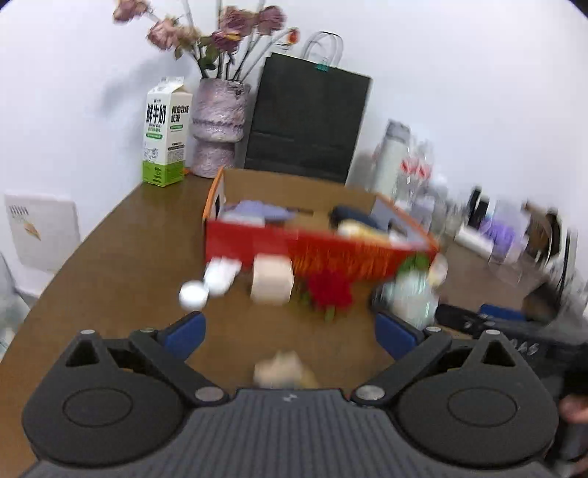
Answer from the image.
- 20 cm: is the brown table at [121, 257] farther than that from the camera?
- yes
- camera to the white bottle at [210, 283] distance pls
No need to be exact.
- approximately 28 cm
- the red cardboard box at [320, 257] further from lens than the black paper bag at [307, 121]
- no
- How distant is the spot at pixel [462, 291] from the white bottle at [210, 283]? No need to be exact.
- approximately 41 cm
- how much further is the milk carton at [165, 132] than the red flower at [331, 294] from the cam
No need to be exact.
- approximately 17 cm
